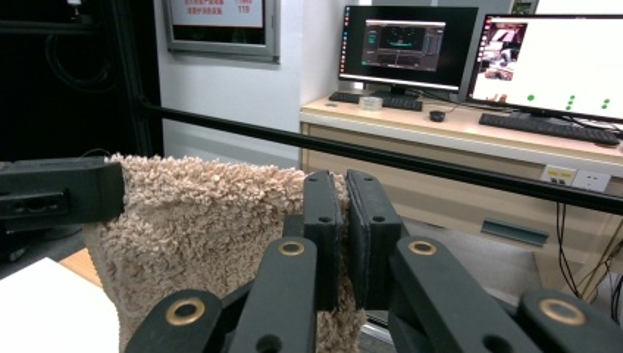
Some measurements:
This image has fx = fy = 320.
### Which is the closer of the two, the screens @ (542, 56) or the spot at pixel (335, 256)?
The spot at pixel (335, 256).

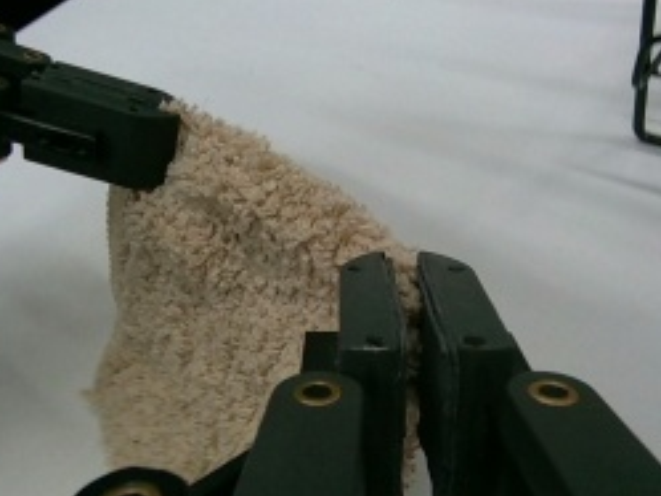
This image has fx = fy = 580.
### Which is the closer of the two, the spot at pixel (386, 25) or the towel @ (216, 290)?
The towel @ (216, 290).

